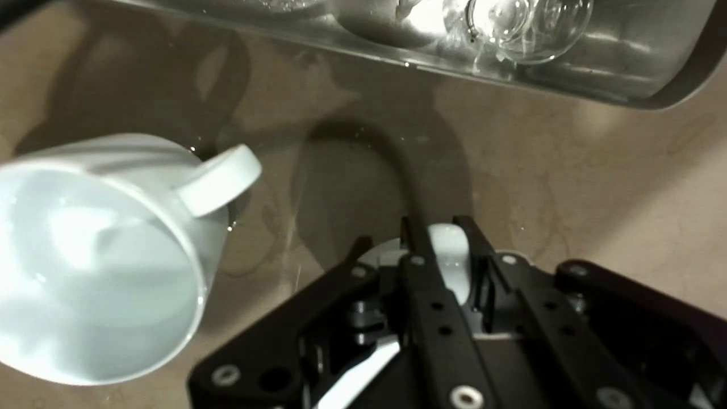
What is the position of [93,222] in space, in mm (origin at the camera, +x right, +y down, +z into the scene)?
(-111, 7, 170)

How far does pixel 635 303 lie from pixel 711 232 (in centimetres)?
18.4

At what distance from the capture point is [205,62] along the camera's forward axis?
187 millimetres

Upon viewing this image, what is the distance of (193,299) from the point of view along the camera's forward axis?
0.160m

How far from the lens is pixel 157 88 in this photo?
190 millimetres

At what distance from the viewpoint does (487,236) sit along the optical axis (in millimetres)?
229

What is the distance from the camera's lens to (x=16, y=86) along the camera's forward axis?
186 mm

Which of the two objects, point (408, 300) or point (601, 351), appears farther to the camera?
point (408, 300)

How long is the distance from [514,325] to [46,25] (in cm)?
21.6

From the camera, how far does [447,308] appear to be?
97 mm

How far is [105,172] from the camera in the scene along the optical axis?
5.35 inches

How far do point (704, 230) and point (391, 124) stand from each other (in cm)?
19.0

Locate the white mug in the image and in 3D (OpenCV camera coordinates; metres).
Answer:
[452, 258], at (0.030, 0.018, 0.143)

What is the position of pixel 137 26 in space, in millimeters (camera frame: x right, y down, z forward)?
(-99, -77, 180)

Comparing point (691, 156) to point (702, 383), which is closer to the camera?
point (702, 383)

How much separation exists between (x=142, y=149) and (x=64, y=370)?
3.55 inches

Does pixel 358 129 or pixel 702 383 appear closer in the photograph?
pixel 702 383

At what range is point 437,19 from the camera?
0.358m
